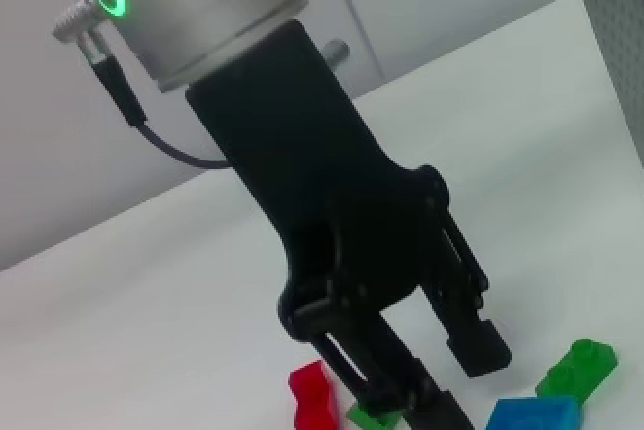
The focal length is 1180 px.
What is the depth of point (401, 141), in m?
0.71
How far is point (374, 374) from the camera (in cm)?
40.8
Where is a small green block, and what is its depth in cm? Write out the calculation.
Position in the image: (590, 360)
Opposite edges: (558, 396), (602, 344)
Size in pixels = √((602 - 558)² + (396 - 344)²) = 68 px
Physical size ≈ 2.8 cm
Distance from the camera = focal length · physical size / size in pixels = 1180 · 2.8 / 68 = 48.6 cm
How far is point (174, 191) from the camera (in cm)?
76.9
